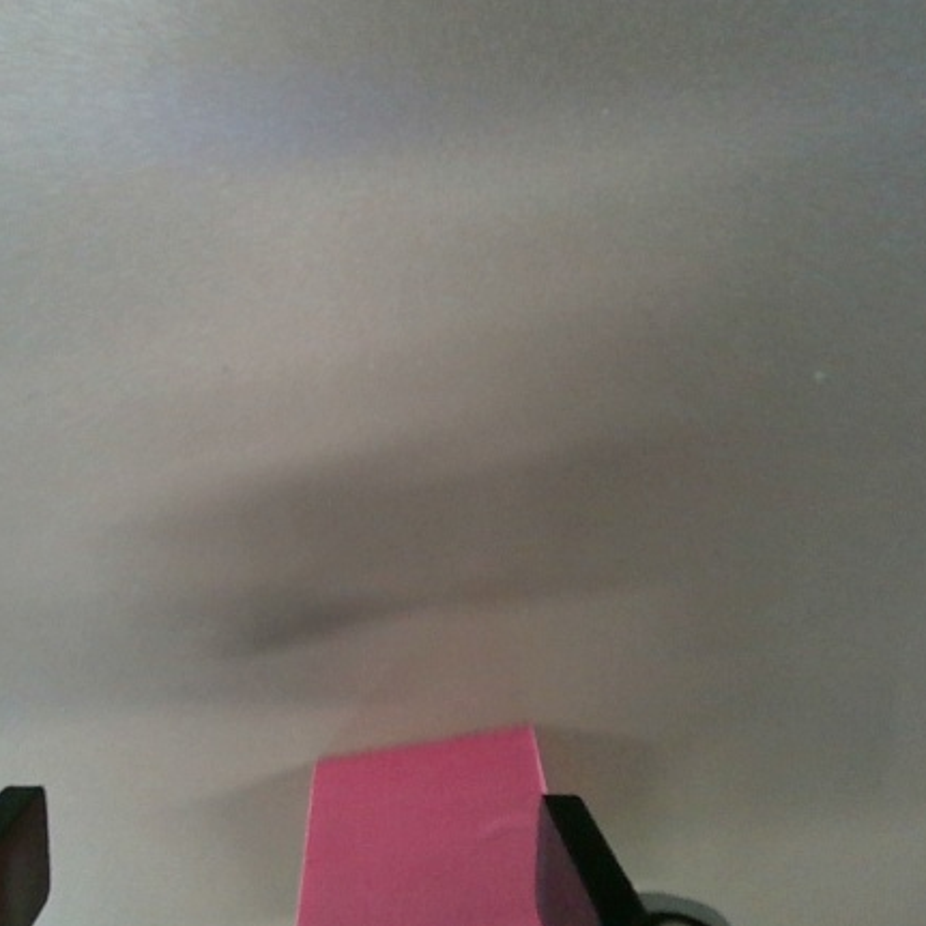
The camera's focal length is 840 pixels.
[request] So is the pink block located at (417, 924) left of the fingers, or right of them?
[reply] right
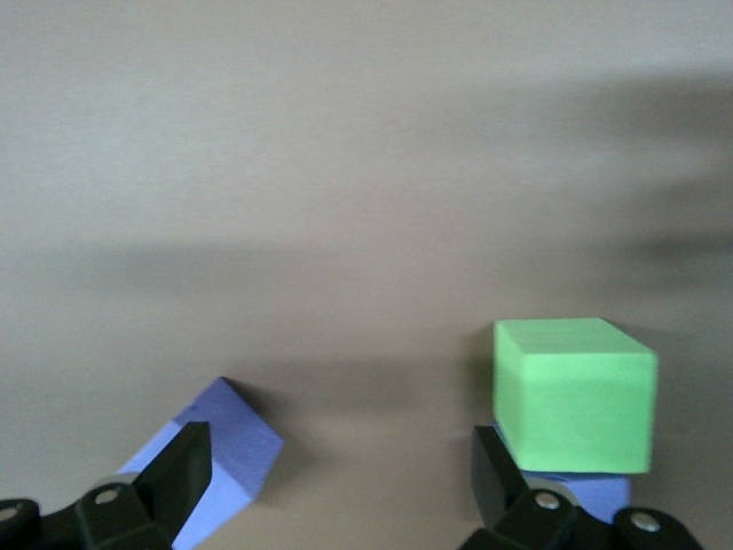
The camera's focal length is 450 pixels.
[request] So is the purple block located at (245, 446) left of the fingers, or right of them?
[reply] left
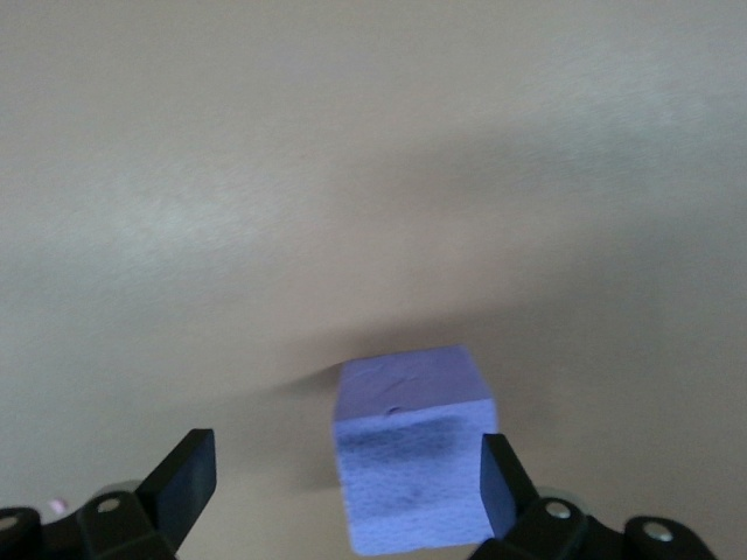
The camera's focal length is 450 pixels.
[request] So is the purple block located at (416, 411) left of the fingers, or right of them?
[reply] right
